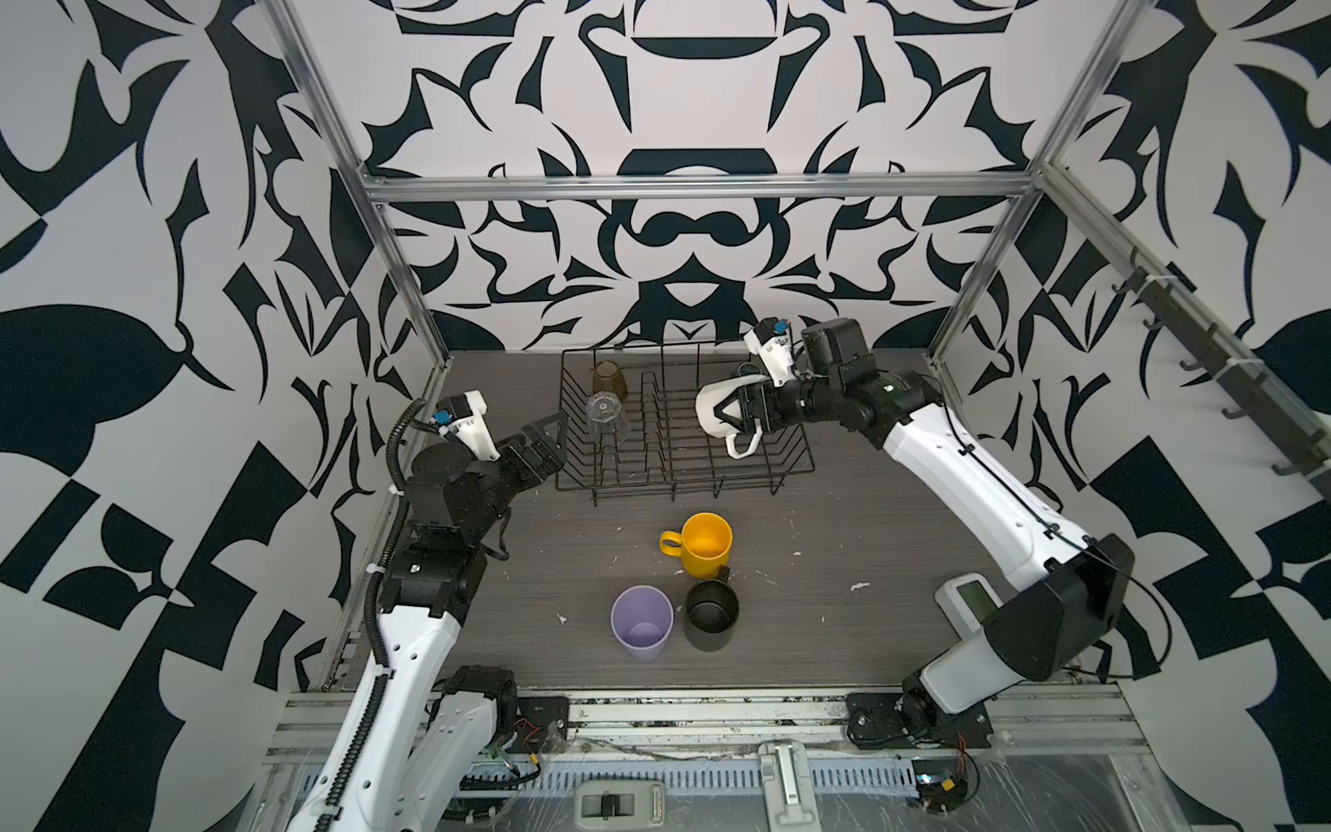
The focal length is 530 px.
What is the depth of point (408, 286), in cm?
110.3
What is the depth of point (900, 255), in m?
1.09
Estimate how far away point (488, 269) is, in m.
1.11
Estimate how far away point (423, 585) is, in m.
0.51
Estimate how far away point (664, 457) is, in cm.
101.0
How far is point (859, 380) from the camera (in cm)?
59.9
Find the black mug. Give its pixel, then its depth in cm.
(712, 608), 85.4 cm
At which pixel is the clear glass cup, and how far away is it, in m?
(605, 410), 0.984 m
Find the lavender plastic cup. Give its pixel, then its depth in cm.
(642, 616), 73.5 cm
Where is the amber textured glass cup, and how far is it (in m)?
(608, 378), 1.058 m
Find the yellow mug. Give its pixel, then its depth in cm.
(703, 543), 91.8 cm
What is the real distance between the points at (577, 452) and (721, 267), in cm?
49.1
